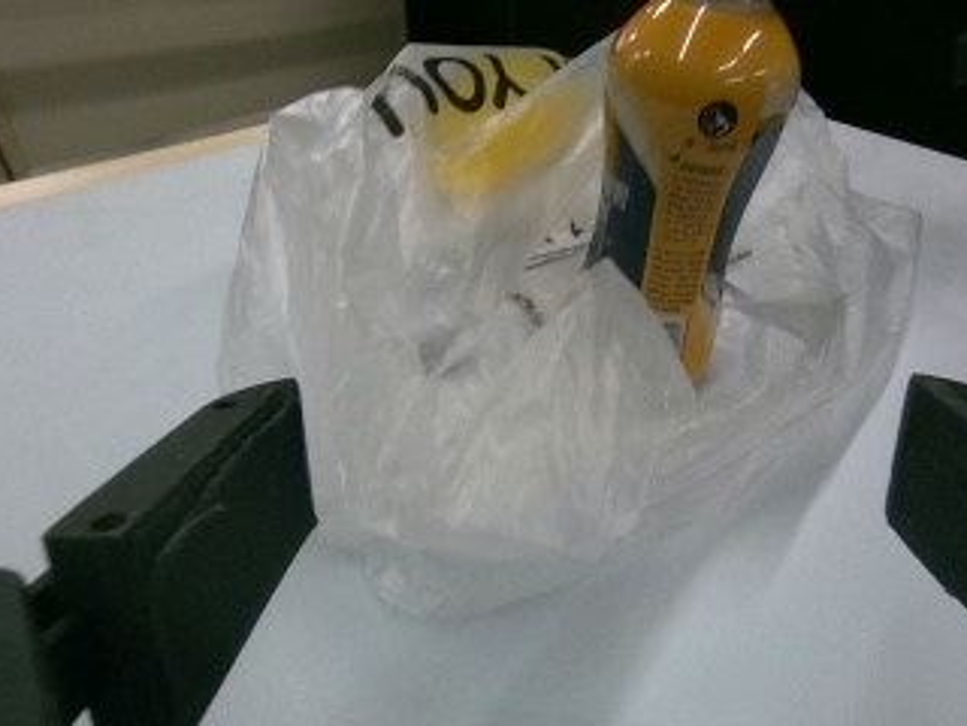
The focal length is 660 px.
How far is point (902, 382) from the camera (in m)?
0.287
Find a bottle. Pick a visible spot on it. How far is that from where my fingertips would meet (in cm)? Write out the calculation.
Where the fingertips would meet: at (591, 407), depth ≈ 11.4 cm
Bottle: at (687, 167), depth ≈ 20.1 cm
Forward = object depth - fingertip depth = 20.1 - 11.4 = 8.7 cm
Right of the fingertips ≈ 3.7 cm
Down from the fingertips ≈ -6.7 cm
Straight-line distance = √(forward² + right² + down²) = √(8.7² + 3.7² + (-6.7)²) = 11.6 cm
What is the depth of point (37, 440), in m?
0.220
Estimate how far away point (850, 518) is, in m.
0.228
